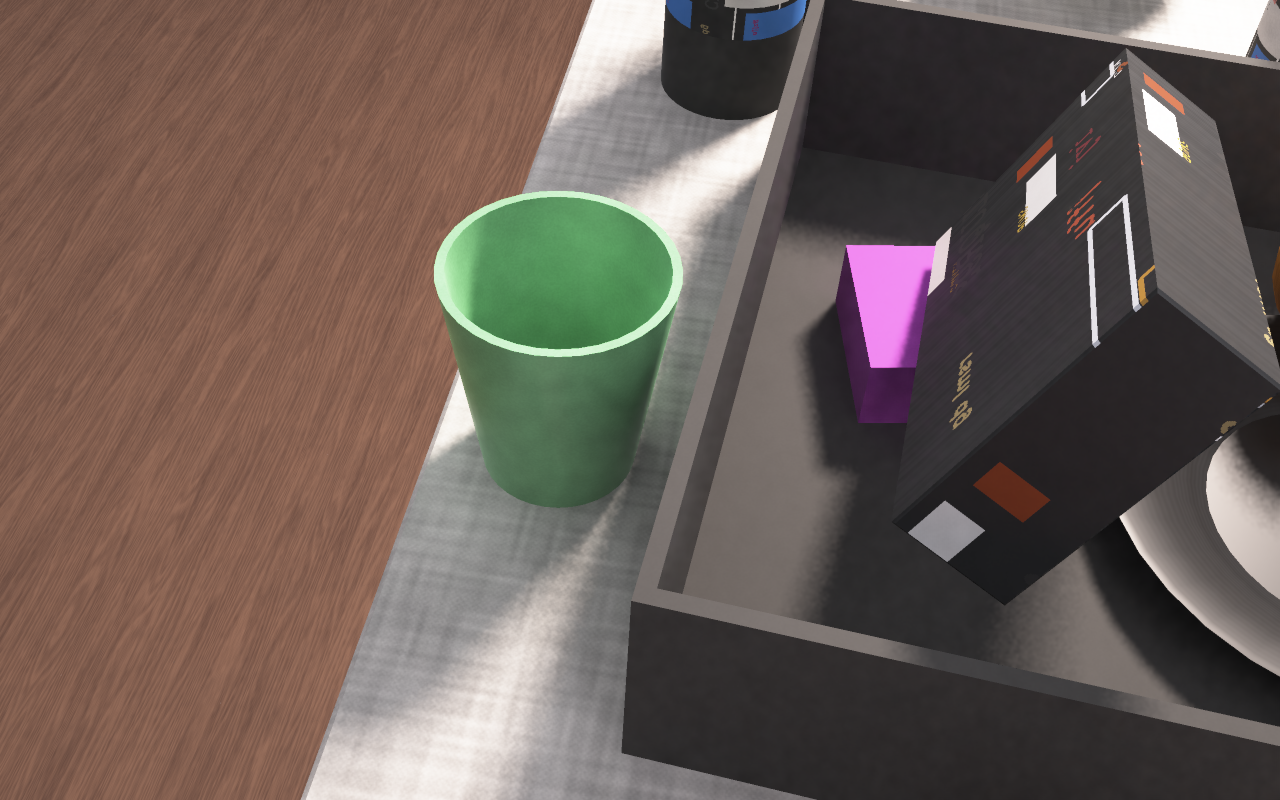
What's the distance from my viewpoint to point <152, 327>? In millimeters, please. No need to be exact. Answer in a sentence. Point <152, 327> appears at a camera distance of 1765 mm.
Which one is farther, camera-wise: the cup at <558, 300> or the box at <1081, 335>? Answer in a sentence. Comparing how far the cup at <558, 300> and the box at <1081, 335> are from the camera, the farther is the cup.
Where along the depth axis is point <1029, 90>, counting from the camera? In millimeters, please. No need to be exact. Answer in a sentence. The distance from the camera to point <1029, 90> is 550 mm.
checking depth order, point <776, 120> or point <819, 44> nearer the camera? Answer in a sentence. Of point <819, 44> and point <776, 120>, the one nearer the lens is point <776, 120>.
For this image, determine the depth of point <703, 578>. In millimeters, please. No need to be exact. Answer in a sentence. The depth of point <703, 578> is 438 mm.
Estimate depth: point <409, 693>. In millimeters, please. No need to be exact. Answer in a sentence. From the viewpoint of this photo, point <409, 693> is 409 mm away.
Camera distance of point <733, 56>? In millimeters, please. No need to be exact. Answer in a sentence. The picture puts point <733, 56> at a depth of 587 mm.
